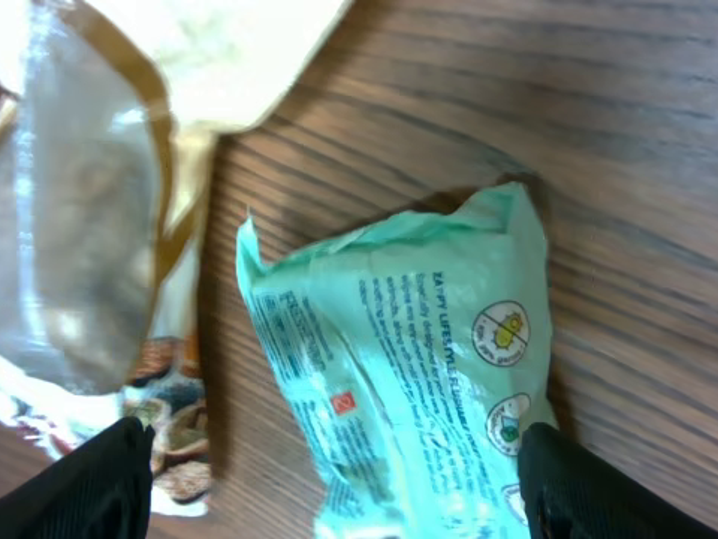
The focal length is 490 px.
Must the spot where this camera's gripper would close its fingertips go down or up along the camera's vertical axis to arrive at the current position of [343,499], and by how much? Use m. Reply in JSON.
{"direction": "down", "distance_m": 0.027}

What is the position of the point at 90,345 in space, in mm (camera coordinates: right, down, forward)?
(-69, 19, 123)

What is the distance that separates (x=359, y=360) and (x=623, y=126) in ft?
0.25

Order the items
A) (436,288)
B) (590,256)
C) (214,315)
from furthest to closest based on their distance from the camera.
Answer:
(214,315), (590,256), (436,288)

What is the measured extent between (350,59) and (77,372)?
0.11m

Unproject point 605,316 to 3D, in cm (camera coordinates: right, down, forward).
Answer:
(5.9, 1.1, 11.7)

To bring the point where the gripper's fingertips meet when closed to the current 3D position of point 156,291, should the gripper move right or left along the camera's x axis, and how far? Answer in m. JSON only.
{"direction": "left", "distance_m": 0.053}

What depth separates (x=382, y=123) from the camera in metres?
0.13

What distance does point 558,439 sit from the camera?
0.08m

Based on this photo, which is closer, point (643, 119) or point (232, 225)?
point (643, 119)

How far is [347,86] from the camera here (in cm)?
12.8

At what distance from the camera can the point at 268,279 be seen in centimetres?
11.3

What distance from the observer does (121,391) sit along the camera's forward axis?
0.13 metres

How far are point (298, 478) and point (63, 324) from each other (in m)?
0.09

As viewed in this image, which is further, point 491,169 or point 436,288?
point 491,169

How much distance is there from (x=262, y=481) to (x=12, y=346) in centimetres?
9.1

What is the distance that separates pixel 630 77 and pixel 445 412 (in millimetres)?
82

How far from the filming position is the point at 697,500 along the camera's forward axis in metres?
0.12

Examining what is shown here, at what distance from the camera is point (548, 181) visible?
0.12 m

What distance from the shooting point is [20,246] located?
0.11 meters

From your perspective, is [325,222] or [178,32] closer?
[178,32]

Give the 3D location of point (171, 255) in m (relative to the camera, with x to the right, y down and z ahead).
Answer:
(-0.052, -0.004, 0.134)

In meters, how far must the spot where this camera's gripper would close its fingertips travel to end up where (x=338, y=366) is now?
0.02

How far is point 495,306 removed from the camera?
9.4 cm

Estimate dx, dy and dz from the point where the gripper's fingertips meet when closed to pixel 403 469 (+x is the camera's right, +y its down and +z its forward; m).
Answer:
(0.013, 0.014, 0.022)

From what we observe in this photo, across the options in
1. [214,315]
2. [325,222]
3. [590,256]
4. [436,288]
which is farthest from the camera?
[214,315]

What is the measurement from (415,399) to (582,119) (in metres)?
0.07
